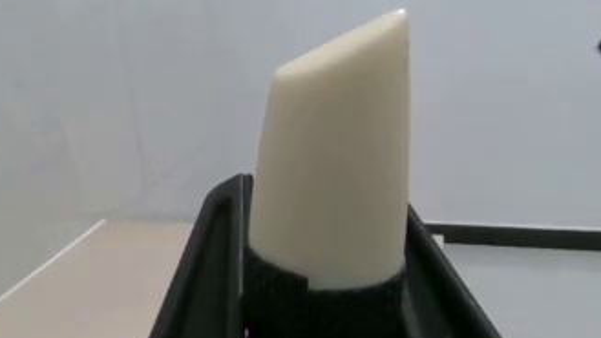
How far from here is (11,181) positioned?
0.888 m

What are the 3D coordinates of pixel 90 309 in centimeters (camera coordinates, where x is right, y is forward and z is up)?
(-31.4, 85.9, -20.9)

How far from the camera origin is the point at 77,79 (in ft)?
3.542

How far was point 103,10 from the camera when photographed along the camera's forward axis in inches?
46.15

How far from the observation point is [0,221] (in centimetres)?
86.1

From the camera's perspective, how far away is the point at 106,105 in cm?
118.1

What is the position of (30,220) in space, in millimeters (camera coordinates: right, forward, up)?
(-433, 928, -80)

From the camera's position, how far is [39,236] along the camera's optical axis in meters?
0.946

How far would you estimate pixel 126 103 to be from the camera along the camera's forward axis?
125.8cm

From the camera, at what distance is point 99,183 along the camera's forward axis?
114.0 centimetres

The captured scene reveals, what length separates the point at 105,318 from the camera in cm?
84.5
